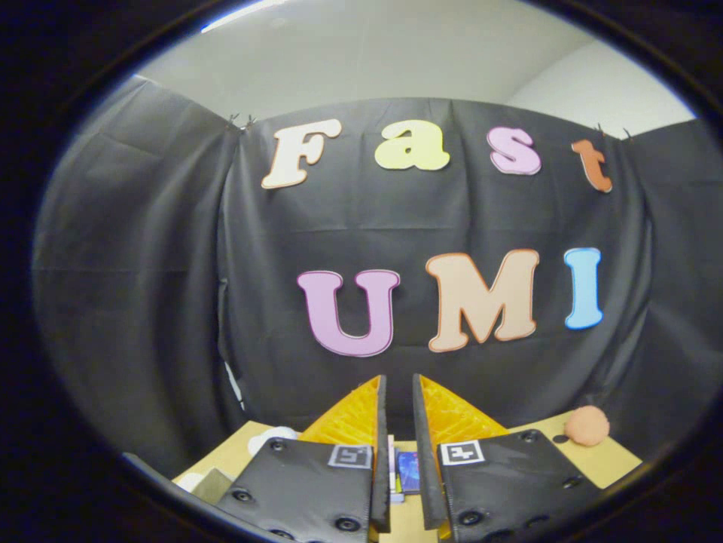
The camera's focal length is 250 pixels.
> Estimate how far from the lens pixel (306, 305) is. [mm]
815mm or so.
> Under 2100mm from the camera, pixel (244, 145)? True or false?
True.
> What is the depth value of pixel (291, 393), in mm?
The camera is 809mm from pixel (291, 393).
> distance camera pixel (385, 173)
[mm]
It's roughly 775mm from the lens.
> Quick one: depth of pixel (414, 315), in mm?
Maybe 729mm.
